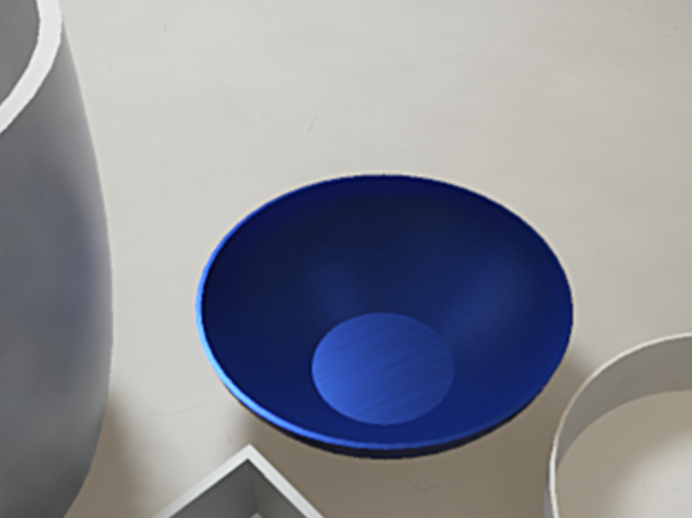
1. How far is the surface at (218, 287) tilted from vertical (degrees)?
24°
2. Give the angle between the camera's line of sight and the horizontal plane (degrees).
44°
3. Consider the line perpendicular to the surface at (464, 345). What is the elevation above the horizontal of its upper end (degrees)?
55°
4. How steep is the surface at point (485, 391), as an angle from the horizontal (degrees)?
40°
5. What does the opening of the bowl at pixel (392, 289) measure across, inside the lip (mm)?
124 mm
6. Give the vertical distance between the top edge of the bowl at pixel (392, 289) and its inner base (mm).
41 mm
